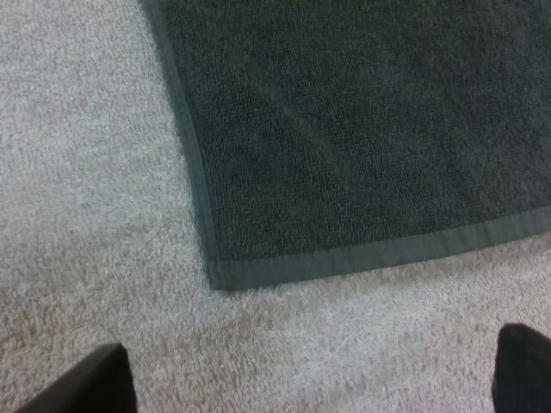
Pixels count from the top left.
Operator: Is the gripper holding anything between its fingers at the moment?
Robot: No, it isn't gripping anything.
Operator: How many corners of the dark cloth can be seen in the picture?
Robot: Just one corner of the dark cloth is visible.
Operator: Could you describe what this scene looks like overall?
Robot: A dark green-grey towel with a smooth woven border lies flat on a pale, fluffy, towel-like surface. It runs out of view at the top and right, and the dark, blurry tips of the gripper show in the two bottom corners.
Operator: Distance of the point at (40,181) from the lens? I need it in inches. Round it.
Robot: 8 inches
